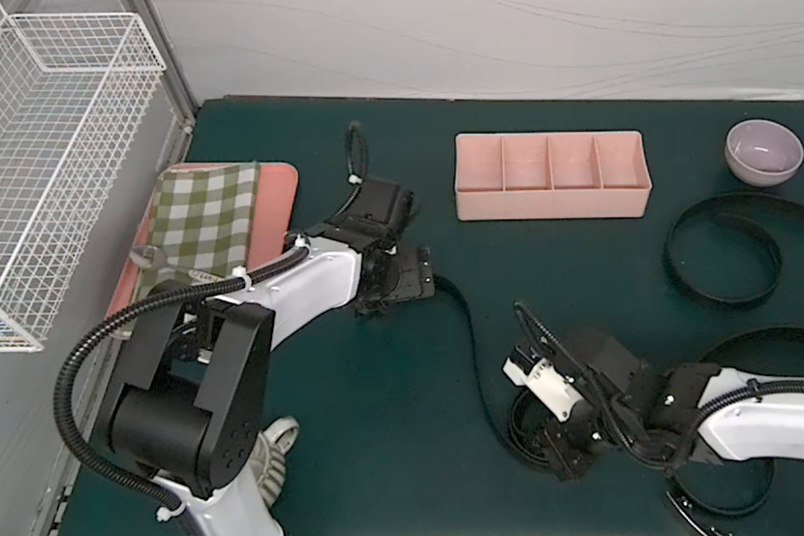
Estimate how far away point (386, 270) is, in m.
0.74
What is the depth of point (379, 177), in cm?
79.2
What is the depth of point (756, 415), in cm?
57.5
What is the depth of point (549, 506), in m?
0.81
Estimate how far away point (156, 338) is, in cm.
49.8
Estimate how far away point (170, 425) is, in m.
0.48
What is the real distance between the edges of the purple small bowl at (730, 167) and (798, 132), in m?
0.13
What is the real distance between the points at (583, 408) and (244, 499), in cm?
31.5
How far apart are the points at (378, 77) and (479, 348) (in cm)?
50.5
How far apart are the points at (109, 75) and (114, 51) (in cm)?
3.0
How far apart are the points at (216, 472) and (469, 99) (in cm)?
86.4
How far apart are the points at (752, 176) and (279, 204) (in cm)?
73.2
